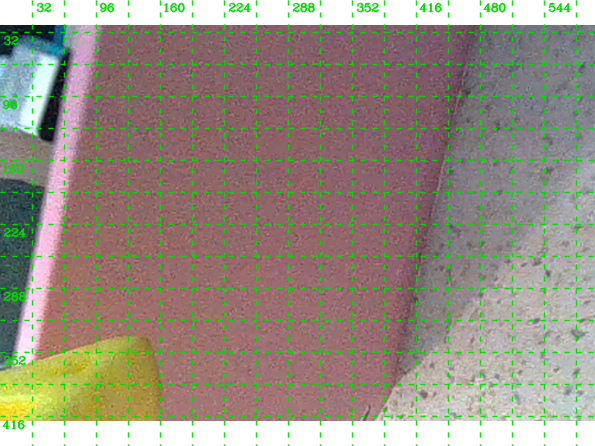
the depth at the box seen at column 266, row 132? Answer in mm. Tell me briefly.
Depth: 142 mm.
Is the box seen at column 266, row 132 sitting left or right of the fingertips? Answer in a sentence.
That's left.
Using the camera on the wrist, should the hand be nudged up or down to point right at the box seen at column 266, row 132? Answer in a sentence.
Head up to aim at the box seen at column 266, row 132.
